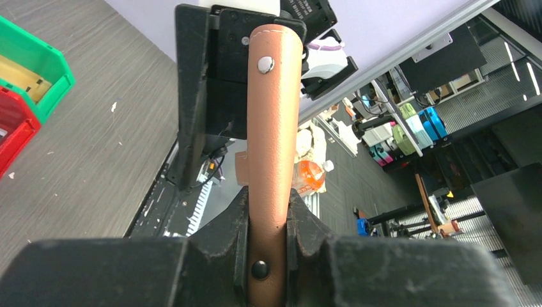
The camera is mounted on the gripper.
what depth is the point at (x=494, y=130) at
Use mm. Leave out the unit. 4244
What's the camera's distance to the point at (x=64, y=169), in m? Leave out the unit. 0.472
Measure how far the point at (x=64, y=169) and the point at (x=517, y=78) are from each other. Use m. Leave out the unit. 5.544
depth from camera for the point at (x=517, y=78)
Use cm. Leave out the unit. 408.4
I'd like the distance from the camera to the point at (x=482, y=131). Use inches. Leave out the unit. 169.8
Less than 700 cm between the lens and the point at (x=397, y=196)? Yep.
